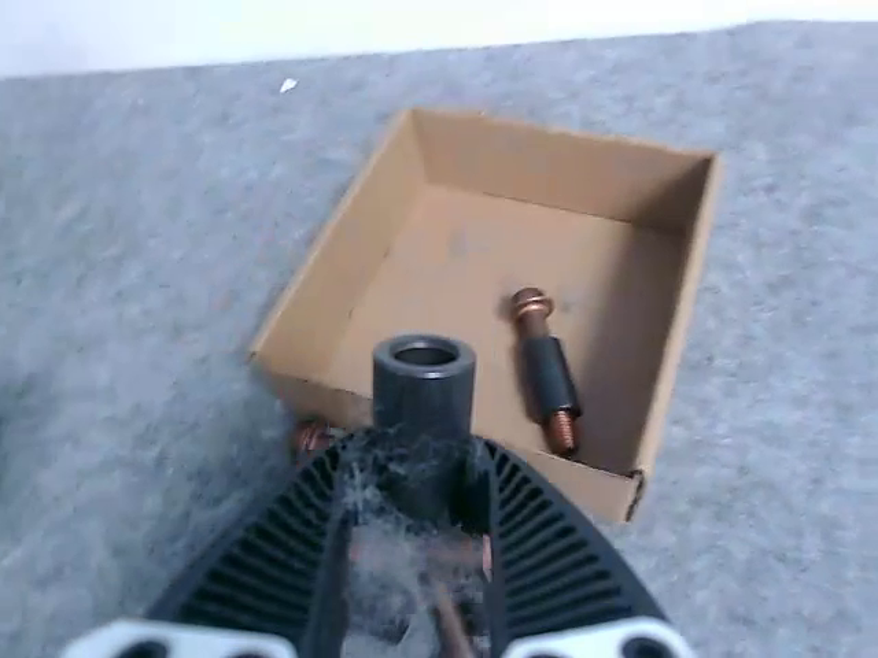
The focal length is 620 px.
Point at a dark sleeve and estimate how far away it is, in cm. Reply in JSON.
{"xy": [425, 373], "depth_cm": 10.3}
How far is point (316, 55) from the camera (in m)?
0.435
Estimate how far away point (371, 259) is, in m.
0.305
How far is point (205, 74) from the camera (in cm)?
43.6
